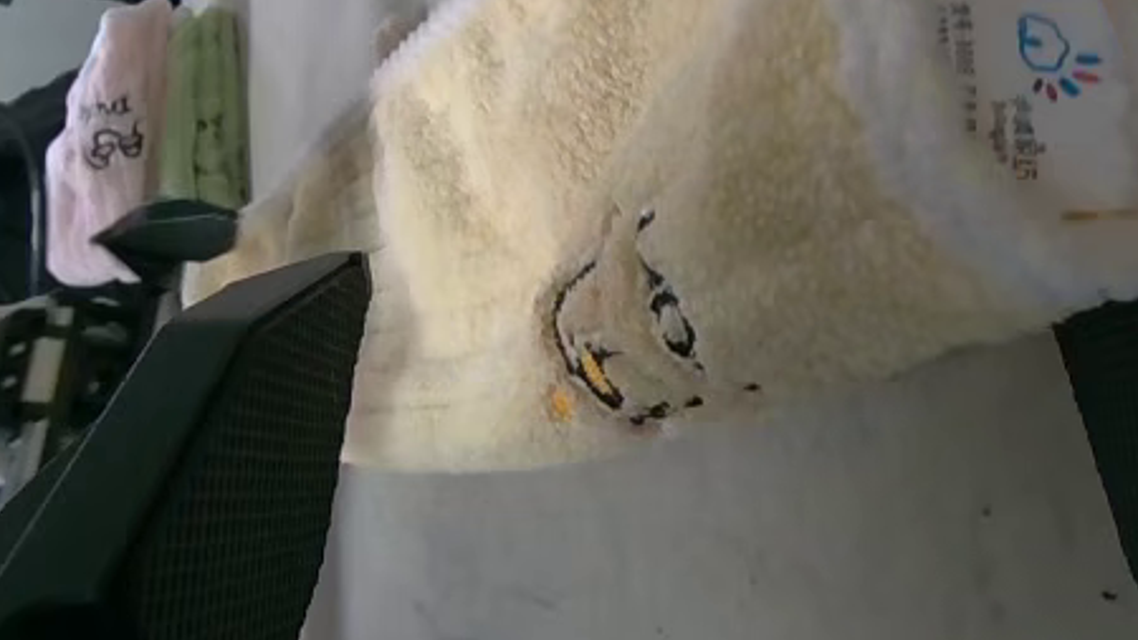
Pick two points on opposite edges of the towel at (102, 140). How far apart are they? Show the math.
True size ≈ 5.3 cm
Endpoints: (58, 136), (157, 145)
Size in pixels = √((157 - 58)² + (145 - 136)²) = 99 px
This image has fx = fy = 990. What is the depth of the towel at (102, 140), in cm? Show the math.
Depth = focal length × true size / size in pixels = 990 × 5.3 / 99 = 53.0 cm
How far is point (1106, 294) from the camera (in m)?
0.078
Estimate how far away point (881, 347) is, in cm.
8.7
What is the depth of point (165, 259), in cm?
31.5
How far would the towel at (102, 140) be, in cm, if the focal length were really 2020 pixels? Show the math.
Depth = focal length × true size / size in pixels = 2020 × 5.3 / 99 = 108.1 cm
